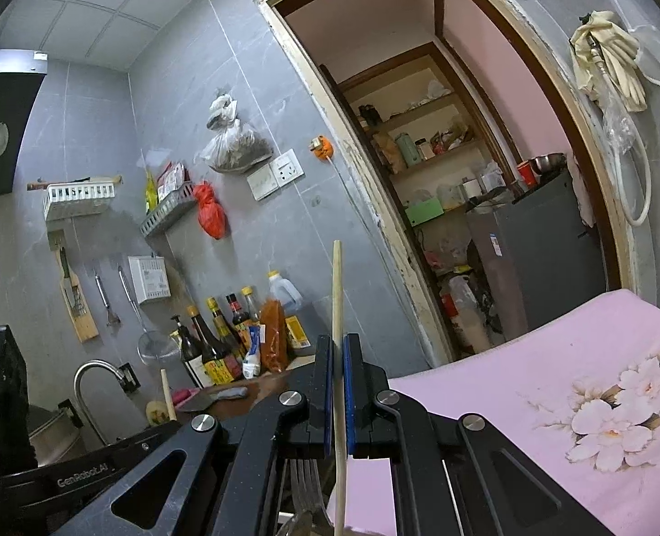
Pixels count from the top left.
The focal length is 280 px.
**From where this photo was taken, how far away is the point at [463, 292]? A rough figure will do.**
About 153 cm.

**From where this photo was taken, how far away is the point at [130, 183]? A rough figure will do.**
About 87 cm.

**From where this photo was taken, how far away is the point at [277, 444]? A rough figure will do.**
About 6 cm.

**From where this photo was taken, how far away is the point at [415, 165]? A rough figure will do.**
About 183 cm.

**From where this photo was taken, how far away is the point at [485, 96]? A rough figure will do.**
About 136 cm.

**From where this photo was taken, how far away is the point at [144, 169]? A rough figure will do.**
About 96 cm.

